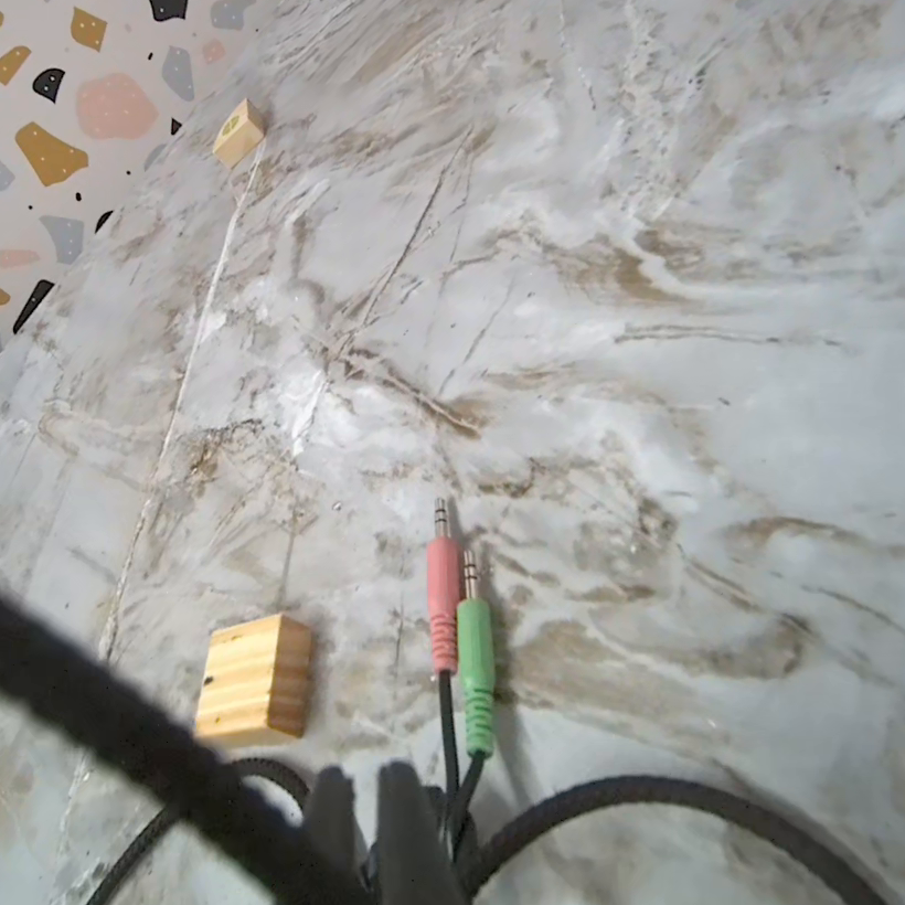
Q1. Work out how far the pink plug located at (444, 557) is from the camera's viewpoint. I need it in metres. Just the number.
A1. 0.197

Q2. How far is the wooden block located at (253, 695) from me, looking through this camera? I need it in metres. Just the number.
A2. 0.207

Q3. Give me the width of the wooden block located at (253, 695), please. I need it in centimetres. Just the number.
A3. 3.3

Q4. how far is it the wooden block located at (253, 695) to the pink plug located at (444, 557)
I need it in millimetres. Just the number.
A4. 65

